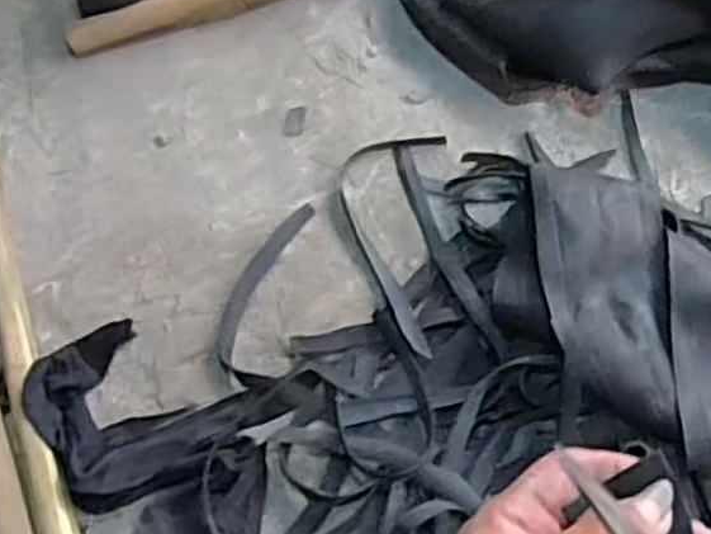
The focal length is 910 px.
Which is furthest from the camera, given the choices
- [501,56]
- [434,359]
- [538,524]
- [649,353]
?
[501,56]

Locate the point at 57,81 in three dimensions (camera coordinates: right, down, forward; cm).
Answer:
(-28.9, -18.5, 92.6)

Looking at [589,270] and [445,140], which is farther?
[445,140]

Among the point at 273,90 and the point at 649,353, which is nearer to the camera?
the point at 649,353

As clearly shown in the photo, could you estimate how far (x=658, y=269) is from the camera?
68.1cm

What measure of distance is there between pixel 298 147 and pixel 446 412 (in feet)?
0.969

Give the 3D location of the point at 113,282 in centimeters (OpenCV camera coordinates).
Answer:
(-20.6, 1.1, 82.9)

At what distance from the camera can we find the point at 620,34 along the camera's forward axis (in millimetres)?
777

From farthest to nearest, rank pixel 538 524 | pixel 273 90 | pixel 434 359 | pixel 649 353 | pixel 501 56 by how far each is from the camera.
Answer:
pixel 273 90, pixel 501 56, pixel 434 359, pixel 649 353, pixel 538 524

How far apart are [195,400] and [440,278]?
0.220 metres

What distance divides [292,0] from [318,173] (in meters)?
0.218

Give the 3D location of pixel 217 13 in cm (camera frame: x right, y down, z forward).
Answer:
(-13.9, -26.1, 93.3)

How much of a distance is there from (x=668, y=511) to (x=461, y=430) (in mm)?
361

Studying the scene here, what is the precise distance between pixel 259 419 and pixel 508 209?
0.273 m

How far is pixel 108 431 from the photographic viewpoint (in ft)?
2.501

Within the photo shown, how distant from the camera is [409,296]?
0.768 meters

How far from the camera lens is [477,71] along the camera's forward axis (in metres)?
0.864

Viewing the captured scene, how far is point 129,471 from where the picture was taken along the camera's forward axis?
72.6cm

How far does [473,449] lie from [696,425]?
16.6 cm

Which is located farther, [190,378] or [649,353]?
[190,378]

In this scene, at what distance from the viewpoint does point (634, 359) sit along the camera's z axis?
64.6 centimetres

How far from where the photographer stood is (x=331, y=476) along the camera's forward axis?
712 mm

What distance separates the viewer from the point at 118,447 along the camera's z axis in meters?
0.751
